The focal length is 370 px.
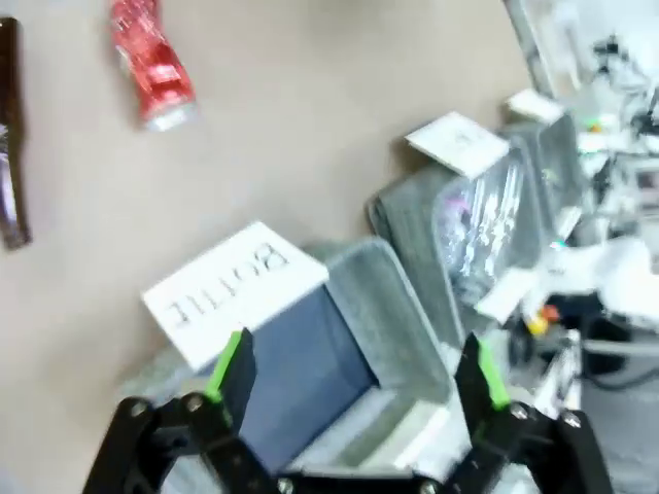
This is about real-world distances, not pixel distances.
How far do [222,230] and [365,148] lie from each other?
0.210 meters

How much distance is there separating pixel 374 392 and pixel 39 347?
37.4 centimetres

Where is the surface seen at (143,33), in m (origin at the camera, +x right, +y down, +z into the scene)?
(-0.158, -0.187, 0.252)

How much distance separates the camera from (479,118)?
2.042 ft

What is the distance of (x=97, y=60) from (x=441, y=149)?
399 millimetres

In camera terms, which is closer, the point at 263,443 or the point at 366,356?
the point at 263,443

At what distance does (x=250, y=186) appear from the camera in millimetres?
365

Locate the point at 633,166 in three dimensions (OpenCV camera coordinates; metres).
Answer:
(2.085, -0.593, 1.902)

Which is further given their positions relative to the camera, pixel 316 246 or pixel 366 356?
pixel 366 356

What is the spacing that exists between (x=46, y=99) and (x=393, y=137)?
16.36 inches

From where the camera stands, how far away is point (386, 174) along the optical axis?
0.476m

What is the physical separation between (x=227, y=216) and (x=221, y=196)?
0.021 metres

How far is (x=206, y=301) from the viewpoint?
282 millimetres

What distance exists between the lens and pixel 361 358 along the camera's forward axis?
44.5 centimetres

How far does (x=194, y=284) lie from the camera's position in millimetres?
294

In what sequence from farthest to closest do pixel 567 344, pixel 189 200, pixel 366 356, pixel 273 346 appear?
pixel 567 344, pixel 366 356, pixel 273 346, pixel 189 200

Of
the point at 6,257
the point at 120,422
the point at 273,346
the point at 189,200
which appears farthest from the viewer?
the point at 273,346

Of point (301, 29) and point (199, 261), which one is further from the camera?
point (301, 29)

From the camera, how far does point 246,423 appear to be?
0.352m

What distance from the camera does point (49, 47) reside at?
9.16 inches

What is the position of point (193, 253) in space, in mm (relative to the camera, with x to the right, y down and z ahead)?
(-126, 1, 331)

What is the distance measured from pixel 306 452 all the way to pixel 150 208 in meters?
0.309

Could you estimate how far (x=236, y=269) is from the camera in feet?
1.008
